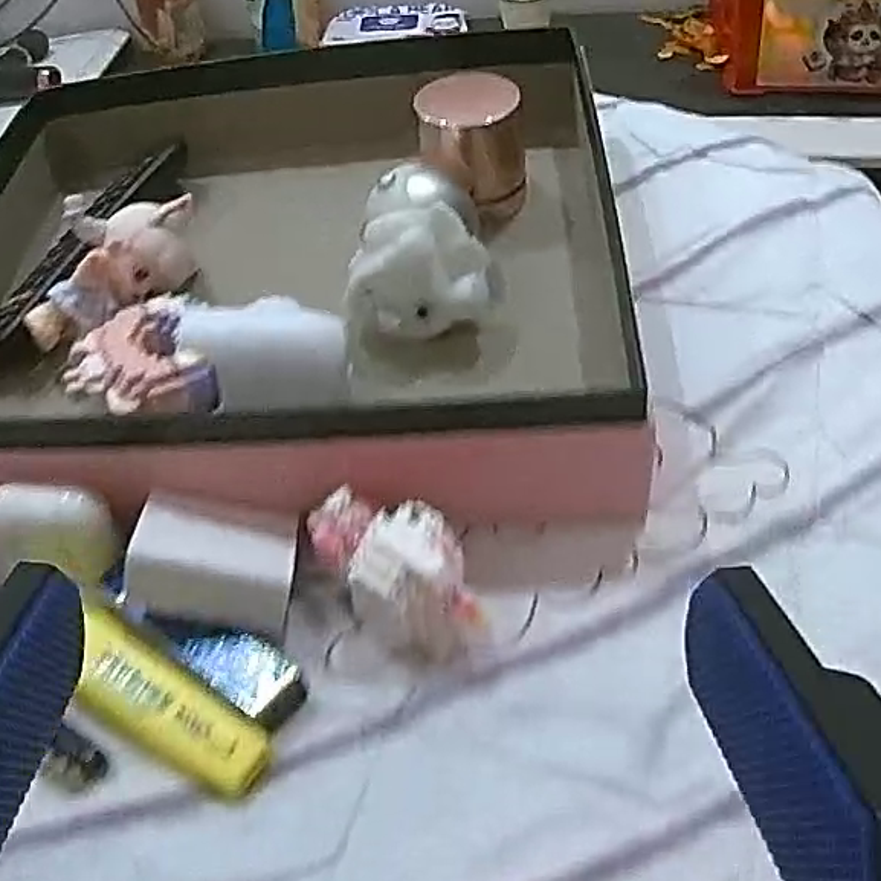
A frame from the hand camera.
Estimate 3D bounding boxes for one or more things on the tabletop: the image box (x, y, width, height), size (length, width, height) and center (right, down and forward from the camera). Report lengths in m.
1. pink and white toy: [307, 487, 177, 174], [0.051, 0.031, 0.036], [-0.012, 0.039, 0.273] m
2. small white box: [124, 495, 174, 137], [0.047, 0.036, 0.036], [-0.067, 0.038, 0.281] m

